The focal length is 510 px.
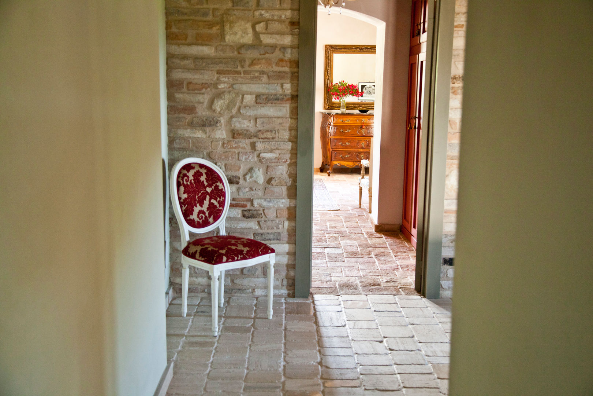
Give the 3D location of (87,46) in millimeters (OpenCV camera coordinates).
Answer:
(-590, -428, 1434)

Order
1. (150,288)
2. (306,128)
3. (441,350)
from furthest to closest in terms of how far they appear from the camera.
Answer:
1. (306,128)
2. (441,350)
3. (150,288)

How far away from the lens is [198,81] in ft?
11.8

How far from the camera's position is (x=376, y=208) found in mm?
5715

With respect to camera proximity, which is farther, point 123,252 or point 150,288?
point 150,288

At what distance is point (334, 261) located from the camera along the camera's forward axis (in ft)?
15.3

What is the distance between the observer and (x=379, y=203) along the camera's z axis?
18.4 feet

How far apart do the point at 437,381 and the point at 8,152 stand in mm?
2379

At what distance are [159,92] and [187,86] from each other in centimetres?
122

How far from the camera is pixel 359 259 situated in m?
4.73

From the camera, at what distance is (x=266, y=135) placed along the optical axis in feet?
12.0

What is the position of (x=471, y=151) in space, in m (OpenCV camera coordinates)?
(0.42, -0.11, 1.21)

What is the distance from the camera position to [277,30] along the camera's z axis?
11.5ft

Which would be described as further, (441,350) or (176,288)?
(176,288)

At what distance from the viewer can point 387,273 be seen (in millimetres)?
4344

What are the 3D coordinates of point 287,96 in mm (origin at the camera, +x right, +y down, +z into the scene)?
(-66, -719, 3602)

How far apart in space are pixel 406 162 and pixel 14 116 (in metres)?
4.74

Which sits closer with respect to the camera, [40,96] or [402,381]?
[40,96]

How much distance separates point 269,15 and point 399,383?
8.15ft

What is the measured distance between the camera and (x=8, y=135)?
38.5 inches

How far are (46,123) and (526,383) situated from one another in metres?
1.15

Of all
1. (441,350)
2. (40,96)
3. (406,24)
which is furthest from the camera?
(406,24)

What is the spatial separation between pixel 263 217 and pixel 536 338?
291cm
